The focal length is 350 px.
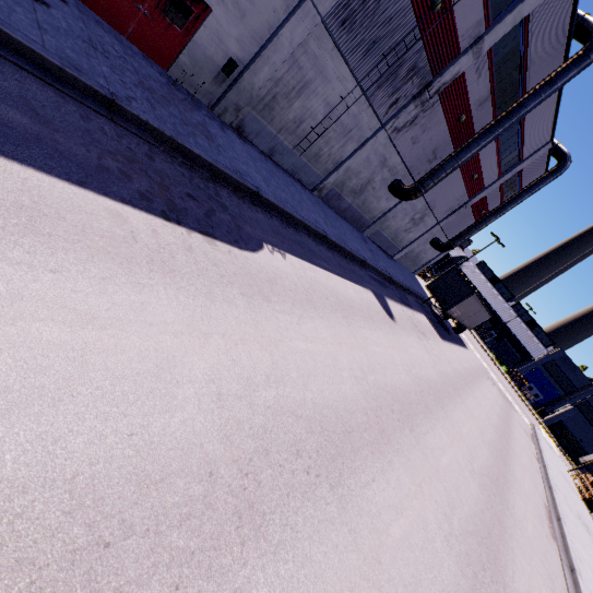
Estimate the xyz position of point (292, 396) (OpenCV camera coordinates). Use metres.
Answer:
(-0.09, 1.77, 6.18)

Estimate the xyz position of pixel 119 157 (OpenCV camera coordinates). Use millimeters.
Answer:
(-3357, -2629, 6475)

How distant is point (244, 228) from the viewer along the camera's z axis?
30.2 ft

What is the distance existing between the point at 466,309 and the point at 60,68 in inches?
1239

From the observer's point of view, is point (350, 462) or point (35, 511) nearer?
point (35, 511)

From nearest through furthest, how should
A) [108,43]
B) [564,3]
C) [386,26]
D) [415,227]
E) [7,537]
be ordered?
1. [7,537]
2. [108,43]
3. [386,26]
4. [564,3]
5. [415,227]

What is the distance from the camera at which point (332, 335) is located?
31.2ft

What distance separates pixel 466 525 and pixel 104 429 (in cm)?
926

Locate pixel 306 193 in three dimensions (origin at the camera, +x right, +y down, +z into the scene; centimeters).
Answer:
(48, -534, 1814)

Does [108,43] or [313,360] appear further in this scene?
[108,43]

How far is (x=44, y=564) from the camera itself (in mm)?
2423

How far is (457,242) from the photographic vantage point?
110 feet

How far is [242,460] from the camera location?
4428 millimetres

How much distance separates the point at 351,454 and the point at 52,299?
18.0 ft

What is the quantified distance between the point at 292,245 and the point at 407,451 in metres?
6.90

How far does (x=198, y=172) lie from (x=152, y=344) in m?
6.18

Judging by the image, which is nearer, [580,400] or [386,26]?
[386,26]

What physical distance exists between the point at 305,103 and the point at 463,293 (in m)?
19.4

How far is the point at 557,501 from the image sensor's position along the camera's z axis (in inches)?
798

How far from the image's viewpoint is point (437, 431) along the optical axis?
38.2 feet

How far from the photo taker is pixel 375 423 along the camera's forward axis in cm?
825

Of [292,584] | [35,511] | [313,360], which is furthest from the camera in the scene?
[313,360]

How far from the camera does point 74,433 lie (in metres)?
3.08
